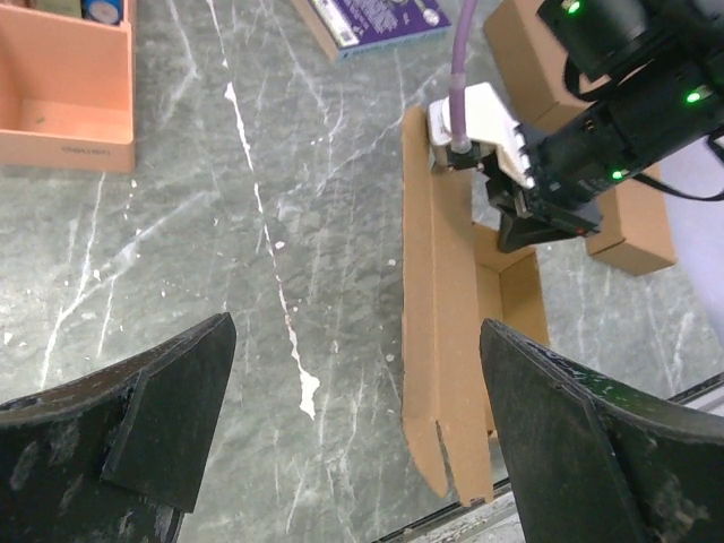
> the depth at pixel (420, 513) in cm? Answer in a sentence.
It's about 36.4 cm away.
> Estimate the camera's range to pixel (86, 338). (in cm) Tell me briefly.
31.2 cm.
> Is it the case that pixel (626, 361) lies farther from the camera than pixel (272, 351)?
Yes.
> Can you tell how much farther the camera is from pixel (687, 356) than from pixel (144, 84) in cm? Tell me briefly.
Something like 17.7 cm.
